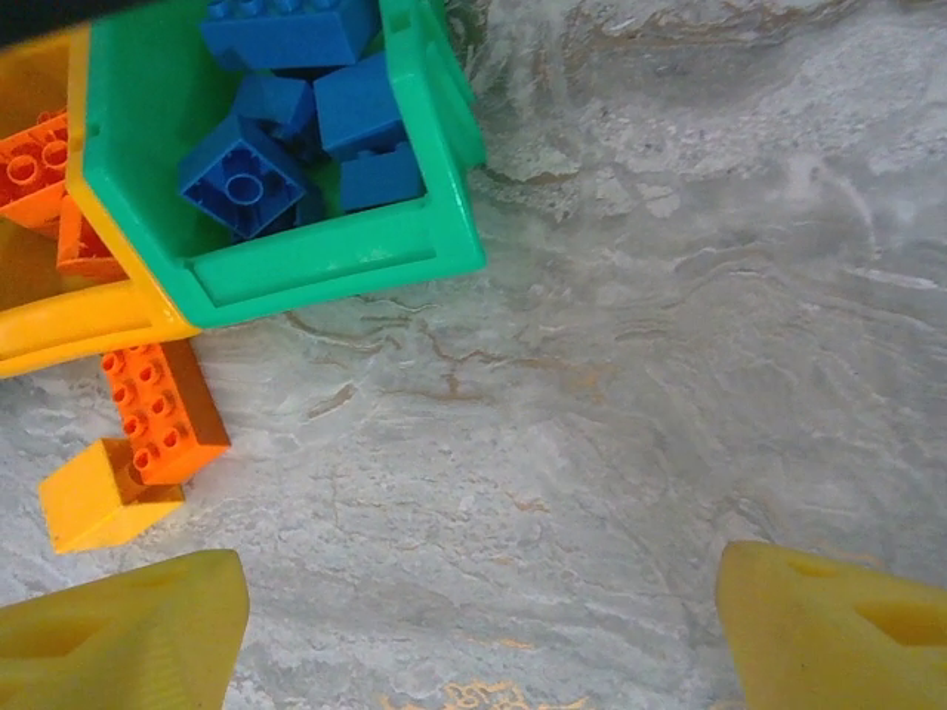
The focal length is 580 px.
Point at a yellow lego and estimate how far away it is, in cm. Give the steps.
Position in the image: (101, 499)
Edges: (75, 457), (132, 539)
Size in pixels = sqrt((132 - 75)**2 + (539 - 457)**2) = 100 px
Physical size ~ 4.2 cm
Distance from the camera = focal length * physical size / size in pixels = 580 * 4.2 / 100 = 24.4 cm
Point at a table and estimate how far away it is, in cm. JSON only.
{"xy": [710, 296], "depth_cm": 19.7}
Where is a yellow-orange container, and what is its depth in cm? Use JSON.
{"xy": [59, 333], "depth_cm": 23.2}
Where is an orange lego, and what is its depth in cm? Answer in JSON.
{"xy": [163, 411], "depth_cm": 23.8}
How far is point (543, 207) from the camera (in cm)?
22.3
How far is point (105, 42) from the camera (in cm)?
19.8
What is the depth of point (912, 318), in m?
0.177
